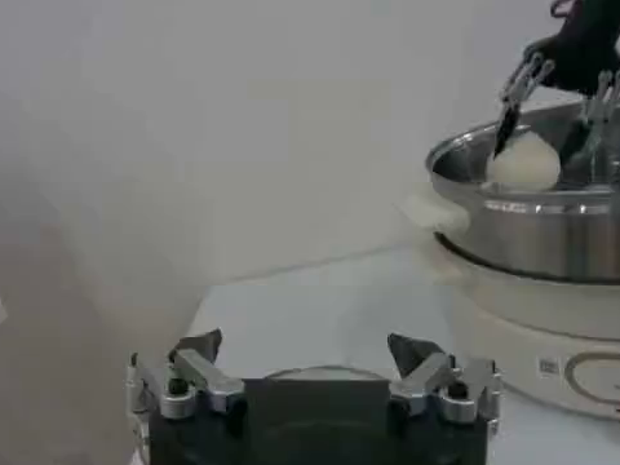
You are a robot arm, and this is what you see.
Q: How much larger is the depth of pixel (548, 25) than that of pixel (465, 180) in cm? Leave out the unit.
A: 10.5
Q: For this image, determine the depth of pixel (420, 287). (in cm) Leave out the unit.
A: 64.3
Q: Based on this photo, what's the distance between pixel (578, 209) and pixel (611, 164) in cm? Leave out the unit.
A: 24.8
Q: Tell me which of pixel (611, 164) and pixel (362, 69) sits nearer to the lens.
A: pixel (611, 164)
